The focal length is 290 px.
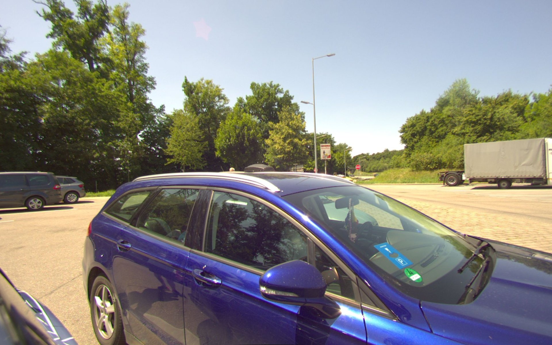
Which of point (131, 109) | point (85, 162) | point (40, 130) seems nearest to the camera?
point (40, 130)

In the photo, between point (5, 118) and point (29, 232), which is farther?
point (5, 118)

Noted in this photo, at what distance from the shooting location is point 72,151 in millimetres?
24034

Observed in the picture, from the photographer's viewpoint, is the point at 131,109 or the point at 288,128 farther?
the point at 131,109

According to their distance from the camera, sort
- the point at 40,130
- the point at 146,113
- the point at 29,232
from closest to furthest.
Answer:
the point at 29,232, the point at 40,130, the point at 146,113

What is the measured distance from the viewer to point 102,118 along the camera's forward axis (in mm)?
28786

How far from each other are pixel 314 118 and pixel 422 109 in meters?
30.1

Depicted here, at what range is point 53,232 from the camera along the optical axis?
7.90 meters

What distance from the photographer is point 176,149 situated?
1312 inches

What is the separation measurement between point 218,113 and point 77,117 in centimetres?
3080

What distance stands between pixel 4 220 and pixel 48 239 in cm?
501

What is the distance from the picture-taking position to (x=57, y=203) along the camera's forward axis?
13.3 m

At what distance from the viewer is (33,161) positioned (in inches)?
933

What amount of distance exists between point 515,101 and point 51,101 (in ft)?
178

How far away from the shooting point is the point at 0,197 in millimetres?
11859

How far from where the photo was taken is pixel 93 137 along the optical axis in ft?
91.7

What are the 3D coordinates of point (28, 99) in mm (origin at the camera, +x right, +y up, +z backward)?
(-20483, 5923, -24189)

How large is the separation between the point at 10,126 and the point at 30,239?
20710mm

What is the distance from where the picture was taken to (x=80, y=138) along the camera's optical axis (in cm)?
2731

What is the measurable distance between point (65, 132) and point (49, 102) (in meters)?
2.77

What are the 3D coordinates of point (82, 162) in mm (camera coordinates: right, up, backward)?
(-17286, 802, -26208)

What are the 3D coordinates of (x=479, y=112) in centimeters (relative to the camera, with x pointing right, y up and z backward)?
(2668, 736, -3673)

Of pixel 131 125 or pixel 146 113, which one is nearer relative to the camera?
pixel 131 125
